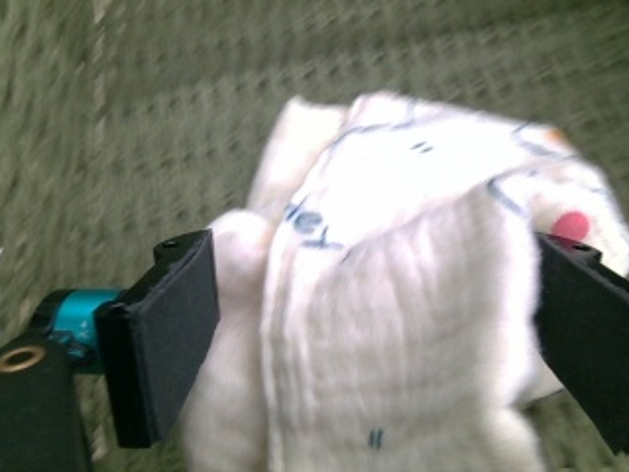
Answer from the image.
The camera is separated from the point at (289, 93) by one hundred eighty-six millimetres.
Measured from the camera, the point at (596, 34) is one hundred eighty-three millimetres away.
The Euclidean distance from the point at (289, 93) to the point at (223, 201) measures fifty-seven millimetres.
